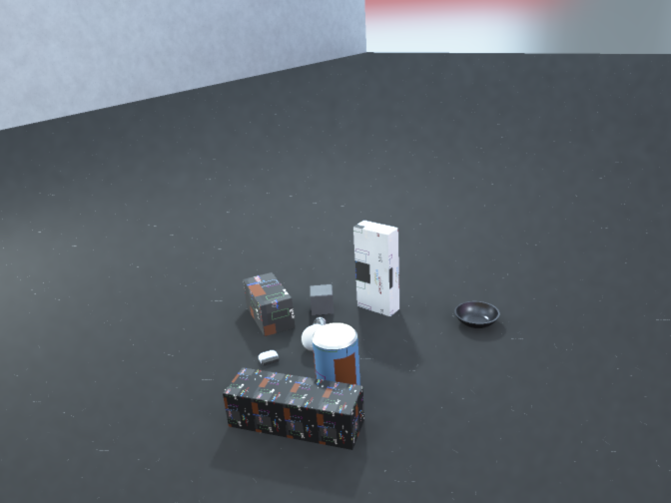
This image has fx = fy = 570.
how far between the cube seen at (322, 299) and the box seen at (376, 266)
roughly 13.6 centimeters
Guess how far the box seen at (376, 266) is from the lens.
roughly 113.4 centimeters
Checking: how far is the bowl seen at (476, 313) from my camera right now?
roughly 114.3 centimeters
